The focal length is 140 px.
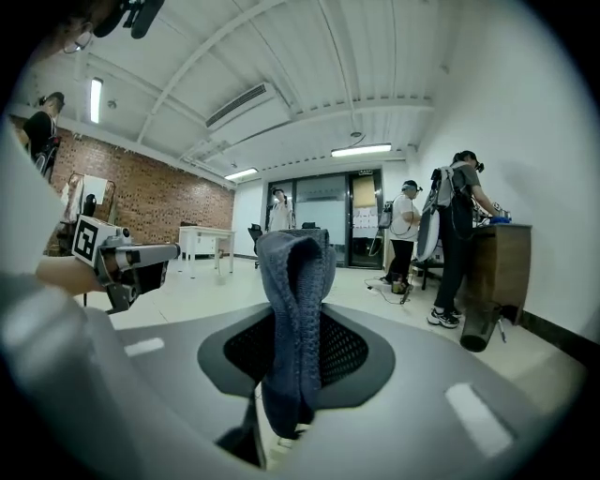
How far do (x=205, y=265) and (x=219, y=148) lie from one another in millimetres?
2845

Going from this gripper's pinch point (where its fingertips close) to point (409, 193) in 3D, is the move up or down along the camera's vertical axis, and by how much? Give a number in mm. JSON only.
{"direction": "up", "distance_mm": 616}

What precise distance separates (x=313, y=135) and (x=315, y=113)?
0.695 meters

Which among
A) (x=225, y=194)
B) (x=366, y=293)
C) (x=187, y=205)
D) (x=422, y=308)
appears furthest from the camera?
(x=225, y=194)

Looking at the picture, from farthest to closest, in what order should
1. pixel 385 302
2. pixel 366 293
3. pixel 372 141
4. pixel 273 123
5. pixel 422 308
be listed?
pixel 372 141 → pixel 273 123 → pixel 366 293 → pixel 385 302 → pixel 422 308

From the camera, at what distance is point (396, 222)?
1632 mm

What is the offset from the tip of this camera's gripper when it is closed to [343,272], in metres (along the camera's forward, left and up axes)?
(2.791, -0.929, -0.742)

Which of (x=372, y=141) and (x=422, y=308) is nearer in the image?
(x=422, y=308)

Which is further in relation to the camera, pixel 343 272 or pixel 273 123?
pixel 343 272

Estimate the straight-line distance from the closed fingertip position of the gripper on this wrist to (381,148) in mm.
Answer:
3179

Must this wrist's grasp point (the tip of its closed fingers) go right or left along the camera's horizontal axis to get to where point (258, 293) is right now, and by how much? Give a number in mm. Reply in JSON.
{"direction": "left", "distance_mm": 467}

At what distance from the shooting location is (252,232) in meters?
3.389

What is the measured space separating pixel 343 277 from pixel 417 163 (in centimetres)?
298.9

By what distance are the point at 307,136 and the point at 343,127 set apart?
2.612 feet

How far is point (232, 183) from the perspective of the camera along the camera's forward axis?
4.758 metres

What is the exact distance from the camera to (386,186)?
2.985 m

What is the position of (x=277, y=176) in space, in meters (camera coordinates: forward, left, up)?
(4.406, 0.732, 1.913)

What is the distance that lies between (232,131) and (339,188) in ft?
9.673

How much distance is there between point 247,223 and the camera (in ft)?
15.001

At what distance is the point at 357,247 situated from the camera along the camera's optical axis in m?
3.516

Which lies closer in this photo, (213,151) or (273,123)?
(273,123)

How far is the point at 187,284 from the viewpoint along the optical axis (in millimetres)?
1454

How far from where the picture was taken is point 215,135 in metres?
2.175

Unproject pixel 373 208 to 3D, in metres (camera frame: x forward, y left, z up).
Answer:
(3.367, -1.878, 0.682)

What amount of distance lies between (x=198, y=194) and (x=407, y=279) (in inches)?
208.77

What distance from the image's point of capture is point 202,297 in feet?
3.867

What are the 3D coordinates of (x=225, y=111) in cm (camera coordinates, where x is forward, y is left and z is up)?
(170.7, 122.4, 203.1)
